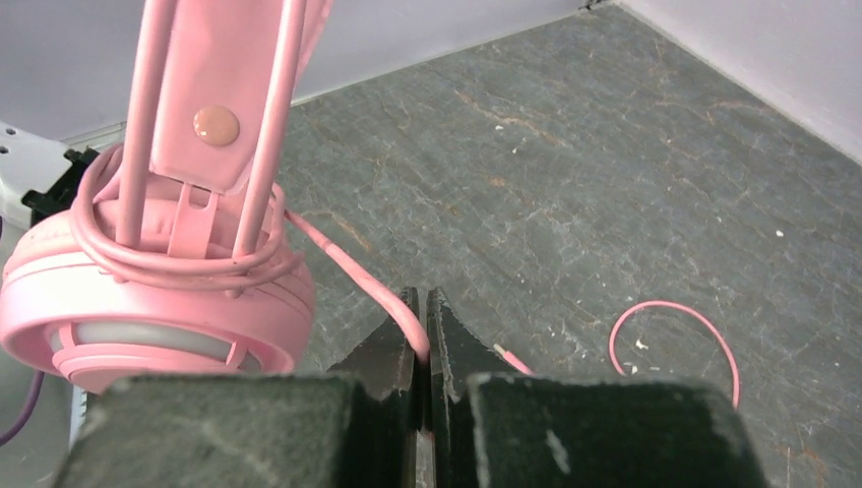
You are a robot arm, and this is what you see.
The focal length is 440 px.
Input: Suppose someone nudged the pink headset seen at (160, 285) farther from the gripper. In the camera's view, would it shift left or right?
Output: left
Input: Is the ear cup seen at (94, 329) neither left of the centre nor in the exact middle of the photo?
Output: no
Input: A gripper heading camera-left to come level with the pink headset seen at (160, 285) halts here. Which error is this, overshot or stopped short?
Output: stopped short
